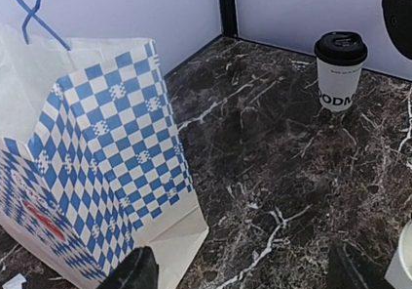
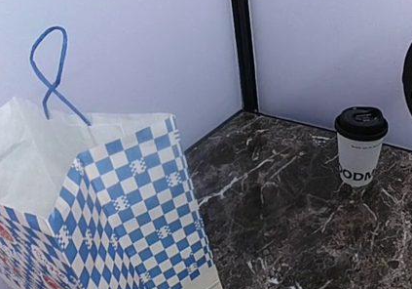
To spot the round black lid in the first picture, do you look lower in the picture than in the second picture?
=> no
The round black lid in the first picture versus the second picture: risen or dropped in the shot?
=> risen
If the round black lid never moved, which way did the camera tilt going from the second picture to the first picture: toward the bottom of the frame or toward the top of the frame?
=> toward the bottom of the frame
